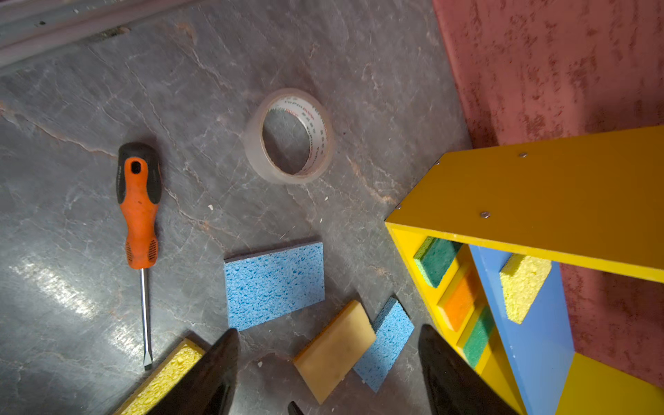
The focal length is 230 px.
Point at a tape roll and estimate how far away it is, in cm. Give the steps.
Location: (289, 100)
Endpoints: (254, 113), (328, 165)
Span in the image = √((328 - 254)² + (165 - 113)²) = 90 px
Actual span ≈ 9.2 cm
Distance = focal length · actual span / span in the image = 230 · 9.2 / 90 = 23.5 cm
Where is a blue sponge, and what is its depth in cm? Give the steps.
Location: (275, 283)
Endpoints: (226, 297), (324, 276)
Span in the image = √((324 - 226)² + (297 - 276)²) = 100 px
Actual span ≈ 11.9 cm
Distance = focal length · actual span / span in the image = 230 · 11.9 / 100 = 27.4 cm
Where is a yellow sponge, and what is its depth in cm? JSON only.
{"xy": [524, 273], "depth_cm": 30.6}
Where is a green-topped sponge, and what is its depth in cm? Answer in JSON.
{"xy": [436, 252], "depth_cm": 41.6}
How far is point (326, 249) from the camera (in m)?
0.33
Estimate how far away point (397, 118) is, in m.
0.39
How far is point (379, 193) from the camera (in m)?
0.38
